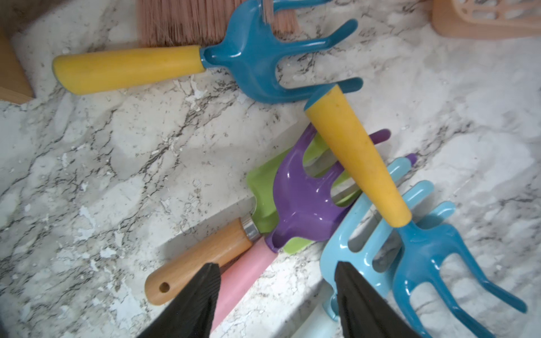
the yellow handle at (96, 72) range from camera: 132 millimeters
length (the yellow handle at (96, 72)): 98 millimeters
